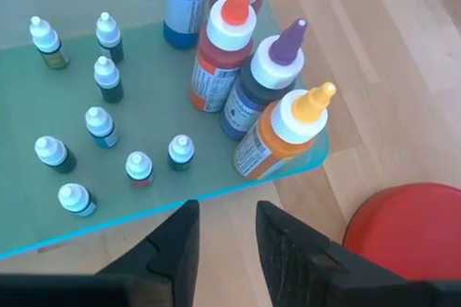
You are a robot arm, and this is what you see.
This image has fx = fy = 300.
How far in front of the end effector tip, along its axis, is the small dark food coloring bottle at pixel (53, 153), in cm? Round it.
9
What side-to-side motion aligns the claw with the small dark food coloring bottle at pixel (53, 153), in cm? Round it. Count right as positive.
-10
